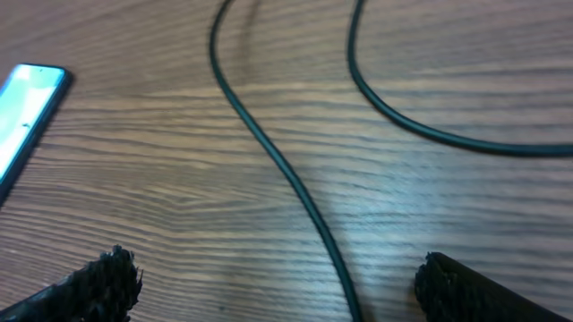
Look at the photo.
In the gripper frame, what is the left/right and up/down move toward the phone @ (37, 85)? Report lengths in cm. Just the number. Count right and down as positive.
(-20.7, -2.8)
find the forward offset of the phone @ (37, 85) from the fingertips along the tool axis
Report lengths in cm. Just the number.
17.0
